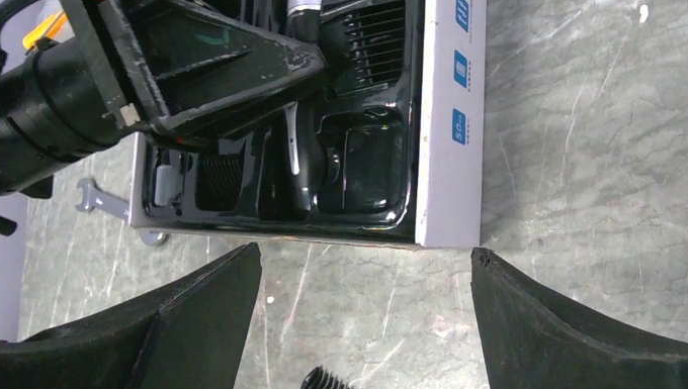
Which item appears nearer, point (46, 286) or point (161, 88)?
point (161, 88)

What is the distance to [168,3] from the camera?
8.79 inches

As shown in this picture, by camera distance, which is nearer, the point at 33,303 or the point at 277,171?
the point at 277,171

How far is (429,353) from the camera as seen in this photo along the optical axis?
24.6 centimetres

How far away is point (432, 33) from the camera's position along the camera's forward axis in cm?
19.4

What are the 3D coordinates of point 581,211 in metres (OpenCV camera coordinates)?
(0.113, 0.008, 0.200)

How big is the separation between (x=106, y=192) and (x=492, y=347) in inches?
21.20

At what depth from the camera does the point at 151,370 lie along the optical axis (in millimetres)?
83

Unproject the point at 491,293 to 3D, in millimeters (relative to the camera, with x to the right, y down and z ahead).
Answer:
(40, 27, 115)

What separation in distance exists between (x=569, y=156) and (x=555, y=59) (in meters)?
0.051

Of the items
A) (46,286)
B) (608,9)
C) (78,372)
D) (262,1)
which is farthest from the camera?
(46,286)

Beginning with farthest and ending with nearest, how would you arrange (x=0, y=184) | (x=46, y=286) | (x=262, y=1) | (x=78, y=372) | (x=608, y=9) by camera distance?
1. (x=46, y=286)
2. (x=262, y=1)
3. (x=0, y=184)
4. (x=608, y=9)
5. (x=78, y=372)

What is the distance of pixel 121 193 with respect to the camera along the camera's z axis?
1.703 feet

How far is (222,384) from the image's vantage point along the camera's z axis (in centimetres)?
11.8

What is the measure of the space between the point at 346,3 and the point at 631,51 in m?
0.147

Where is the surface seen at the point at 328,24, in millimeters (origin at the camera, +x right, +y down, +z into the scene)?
(-8, -98, 255)

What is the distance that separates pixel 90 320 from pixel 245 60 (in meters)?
0.166

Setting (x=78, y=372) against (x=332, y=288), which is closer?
(x=78, y=372)

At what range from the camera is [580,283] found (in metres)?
0.197

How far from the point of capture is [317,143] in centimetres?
26.1

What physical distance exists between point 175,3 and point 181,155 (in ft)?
0.456

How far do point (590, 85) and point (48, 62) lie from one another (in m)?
0.271

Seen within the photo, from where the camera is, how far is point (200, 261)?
15.87 inches
